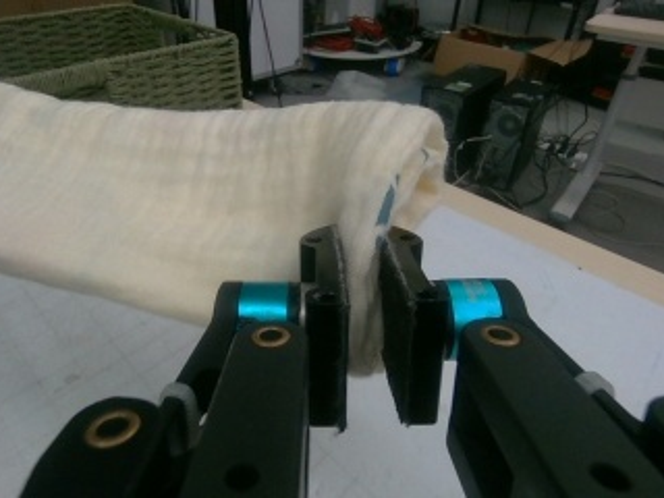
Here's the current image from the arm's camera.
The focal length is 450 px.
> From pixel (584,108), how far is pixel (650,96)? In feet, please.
3.3 feet
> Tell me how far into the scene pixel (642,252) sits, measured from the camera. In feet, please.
5.1 feet
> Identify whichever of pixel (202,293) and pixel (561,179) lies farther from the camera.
pixel (561,179)
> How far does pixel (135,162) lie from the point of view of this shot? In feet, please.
0.5 feet
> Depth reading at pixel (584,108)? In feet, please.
8.2 feet
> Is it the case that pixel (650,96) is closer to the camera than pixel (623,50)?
yes
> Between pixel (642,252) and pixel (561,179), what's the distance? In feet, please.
1.6 feet
